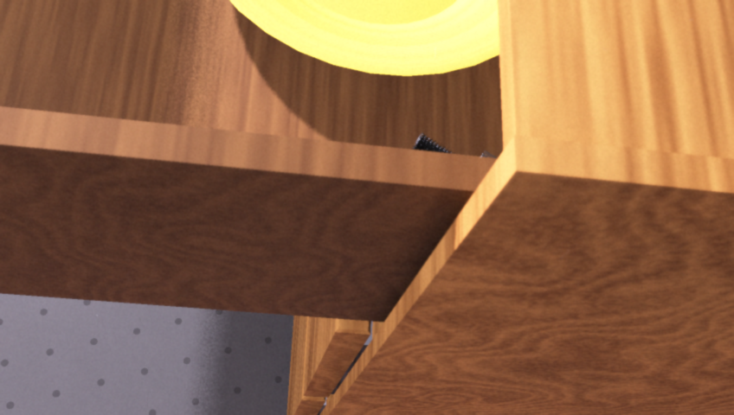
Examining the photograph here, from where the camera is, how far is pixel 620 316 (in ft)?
0.65

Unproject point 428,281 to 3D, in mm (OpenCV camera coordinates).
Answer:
(14, 17, 179)

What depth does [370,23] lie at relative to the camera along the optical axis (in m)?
0.29

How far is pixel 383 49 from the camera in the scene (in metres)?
0.27

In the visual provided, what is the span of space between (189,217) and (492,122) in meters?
0.14

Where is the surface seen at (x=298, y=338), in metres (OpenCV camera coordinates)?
(-0.040, 0.077, 0.456)

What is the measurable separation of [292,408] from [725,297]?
0.31 meters

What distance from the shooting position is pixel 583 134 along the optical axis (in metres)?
0.13

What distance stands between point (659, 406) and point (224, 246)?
206 mm

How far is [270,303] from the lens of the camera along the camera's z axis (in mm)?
237

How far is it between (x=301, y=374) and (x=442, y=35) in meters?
0.20

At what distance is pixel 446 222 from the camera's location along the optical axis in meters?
0.17

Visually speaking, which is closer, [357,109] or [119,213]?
[119,213]

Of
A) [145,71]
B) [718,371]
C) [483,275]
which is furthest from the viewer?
[145,71]

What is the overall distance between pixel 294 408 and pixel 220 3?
23.3 centimetres

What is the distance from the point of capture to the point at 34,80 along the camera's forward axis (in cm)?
26.3

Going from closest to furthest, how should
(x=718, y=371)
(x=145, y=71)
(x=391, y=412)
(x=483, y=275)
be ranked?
(x=483, y=275), (x=718, y=371), (x=145, y=71), (x=391, y=412)

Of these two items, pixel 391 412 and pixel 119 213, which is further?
pixel 391 412

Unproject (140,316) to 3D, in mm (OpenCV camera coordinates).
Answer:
(-150, 72, 519)

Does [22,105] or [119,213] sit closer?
[119,213]

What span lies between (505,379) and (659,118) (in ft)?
0.52

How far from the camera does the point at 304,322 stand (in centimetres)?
41.6

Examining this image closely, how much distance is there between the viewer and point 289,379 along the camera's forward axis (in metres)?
0.51
